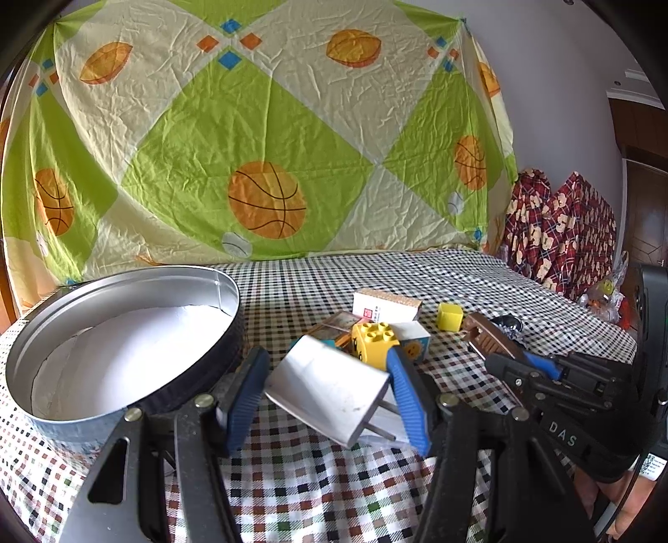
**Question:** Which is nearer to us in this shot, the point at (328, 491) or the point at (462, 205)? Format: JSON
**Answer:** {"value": "point at (328, 491)"}

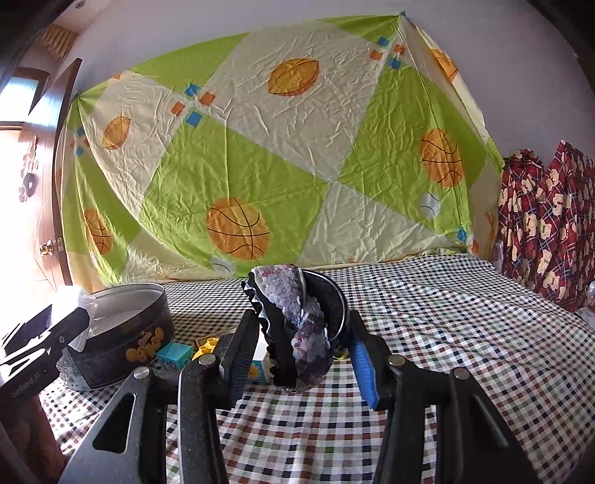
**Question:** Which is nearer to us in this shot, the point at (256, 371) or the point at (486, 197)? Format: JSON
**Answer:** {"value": "point at (256, 371)"}

